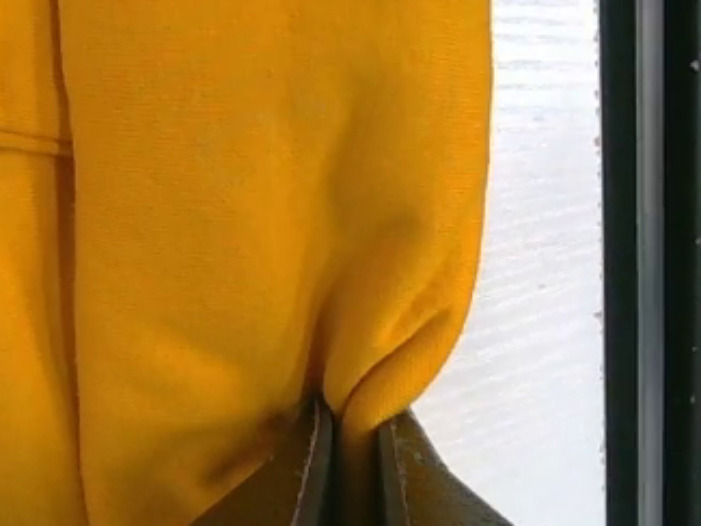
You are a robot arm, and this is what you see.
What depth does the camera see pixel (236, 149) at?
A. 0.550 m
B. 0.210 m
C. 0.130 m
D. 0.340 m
C. 0.130 m
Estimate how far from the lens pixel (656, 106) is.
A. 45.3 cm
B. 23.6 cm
B. 23.6 cm
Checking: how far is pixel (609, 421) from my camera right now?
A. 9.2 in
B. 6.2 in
A. 9.2 in
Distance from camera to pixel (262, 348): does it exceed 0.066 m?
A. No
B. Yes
B. Yes
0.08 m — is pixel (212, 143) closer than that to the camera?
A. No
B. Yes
A. No
